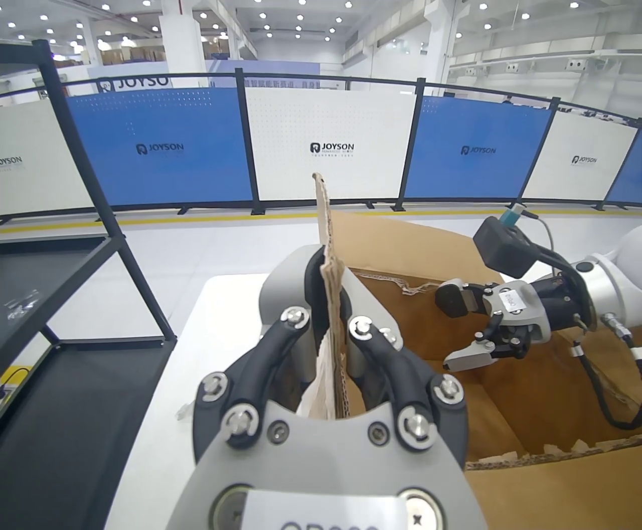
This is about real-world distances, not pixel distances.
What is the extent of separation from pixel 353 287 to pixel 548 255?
21.7cm

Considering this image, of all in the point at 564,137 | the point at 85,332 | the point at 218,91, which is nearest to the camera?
the point at 85,332

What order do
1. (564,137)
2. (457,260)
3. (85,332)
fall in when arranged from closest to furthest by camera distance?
1. (457,260)
2. (85,332)
3. (564,137)

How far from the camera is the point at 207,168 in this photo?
213.3cm

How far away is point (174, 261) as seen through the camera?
1732mm

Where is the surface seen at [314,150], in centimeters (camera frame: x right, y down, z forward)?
(-11.7, -105.0, 218.3)

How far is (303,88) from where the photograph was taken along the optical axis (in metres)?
1.91

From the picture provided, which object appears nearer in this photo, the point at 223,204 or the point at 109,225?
the point at 109,225

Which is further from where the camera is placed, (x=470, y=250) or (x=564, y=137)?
(x=564, y=137)

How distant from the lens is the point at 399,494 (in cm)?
5.1

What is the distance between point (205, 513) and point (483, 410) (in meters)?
0.44

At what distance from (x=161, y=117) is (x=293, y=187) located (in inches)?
47.58

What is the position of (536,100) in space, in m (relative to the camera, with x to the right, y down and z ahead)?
(1.969, -1.557, 2.073)

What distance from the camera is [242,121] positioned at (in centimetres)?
197.3

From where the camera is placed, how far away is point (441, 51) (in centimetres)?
298.4

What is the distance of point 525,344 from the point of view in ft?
0.75

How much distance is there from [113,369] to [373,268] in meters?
0.74

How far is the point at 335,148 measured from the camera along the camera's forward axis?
7.169 feet

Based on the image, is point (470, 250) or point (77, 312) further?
point (77, 312)

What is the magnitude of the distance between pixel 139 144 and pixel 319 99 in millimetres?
1556

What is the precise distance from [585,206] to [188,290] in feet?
14.69

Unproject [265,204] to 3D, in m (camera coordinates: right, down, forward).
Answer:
(-0.633, -0.623, 2.446)

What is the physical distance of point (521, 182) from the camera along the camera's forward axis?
2.54 metres
